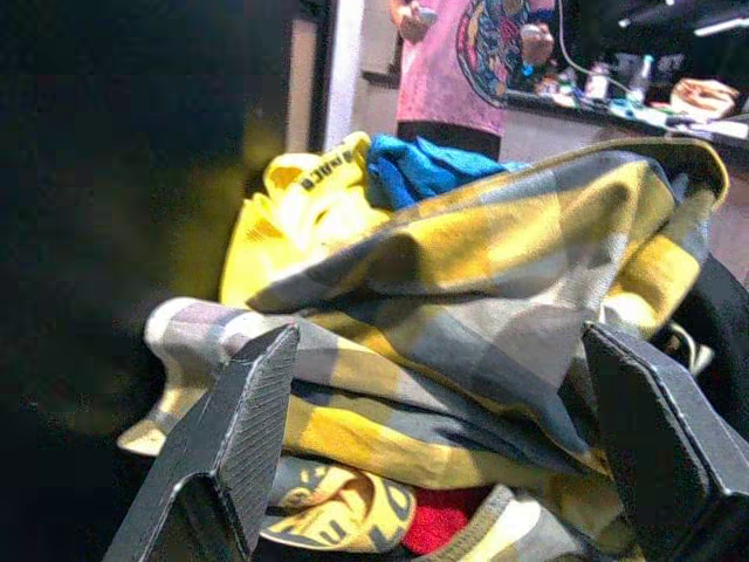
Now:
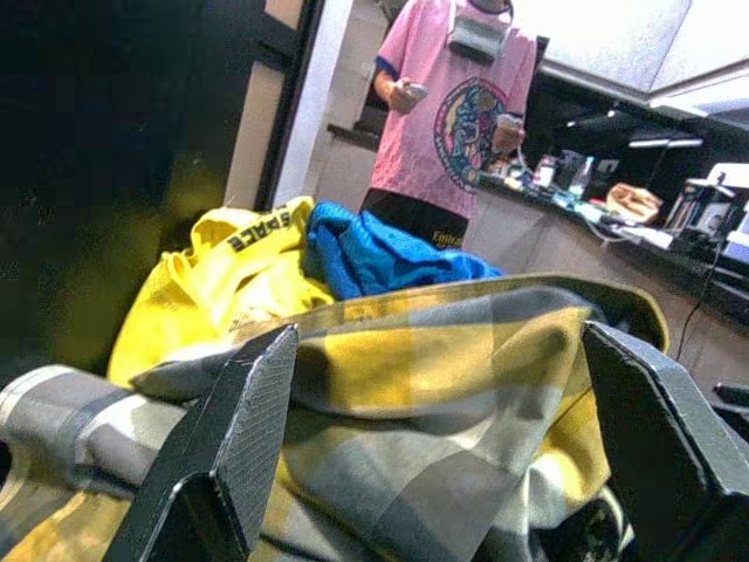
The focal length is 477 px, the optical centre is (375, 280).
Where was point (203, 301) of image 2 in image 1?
[289, 234]
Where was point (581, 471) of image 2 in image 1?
[651, 304]
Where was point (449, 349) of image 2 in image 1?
[520, 220]
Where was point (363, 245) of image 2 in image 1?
[422, 166]
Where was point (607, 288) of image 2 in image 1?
[665, 145]
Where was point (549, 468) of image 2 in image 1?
[622, 305]
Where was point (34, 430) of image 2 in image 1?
[183, 343]
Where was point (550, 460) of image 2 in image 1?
[622, 299]
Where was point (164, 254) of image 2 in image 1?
[246, 201]
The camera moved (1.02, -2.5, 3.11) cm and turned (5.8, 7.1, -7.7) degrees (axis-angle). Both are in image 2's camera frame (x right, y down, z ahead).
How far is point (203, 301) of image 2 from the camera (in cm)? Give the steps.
In image 1: (289, 234)
Lens distortion: small
Corrected for the turn = (289, 234) rotated by (-5.8, -7.1, 7.7) degrees = (231, 266)
Parallax in y = 266 - 301 = -35 px
Pixels from centre = 266 - 280 = -14 px
Depth = (focal length * move down - pixels from centre * move ahead) / parallax = (477 * (-2.5) - (-14) * 3.11) / (-35) = (-1192.5 - (-43.54)) / (-35) = -1148.96 / (-35) = 32.8 cm
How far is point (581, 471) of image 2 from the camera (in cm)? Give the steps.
In image 1: (651, 304)
Lens distortion: small
Corrected for the turn = (651, 304) rotated by (-5.8, -7.1, 7.7) degrees = (572, 381)
Parallax in y = 381 - 471 = -90 px
Pixels from centre = 381 - 280 = 101 px
Depth = (focal length * move down - pixels from centre * move ahead) / parallax = (477 * (-2.5) - 101 * 3.11) / (-90) = (-1192.5 - 314.11) / (-90) = -1506.61 / (-90) = 16.7 cm
